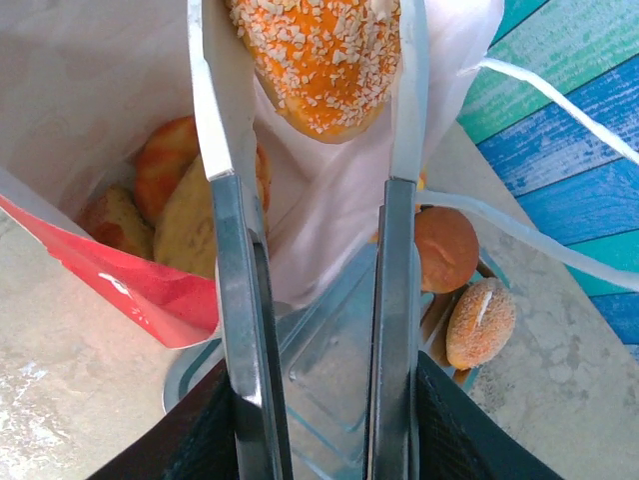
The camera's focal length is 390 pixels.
Estimate the true distance between the surface at [152, 196] and the surface at [26, 364]. Measure in meters.
0.155 metres or so.
How much distance separates the camera from the surface at [239, 80], in meters?
About 0.104 metres.
How far away does the surface at [180, 176] sit from the point where this was shot, in meters?
0.282 metres or so.
i need the depth for the surface at [524, 429]
Measure in meters.
About 0.459 metres.
How far is it from the surface at [24, 407] over to the surface at [180, 176], in meters?
It comes to 0.199 metres.
Of the surface at [26, 364] and the surface at [203, 74], which one is farther from the camera?
The surface at [26, 364] sits farther back.
Is the gap between the camera and the surface at [152, 196] smaller than 0.68 metres? Return a boolean.
true
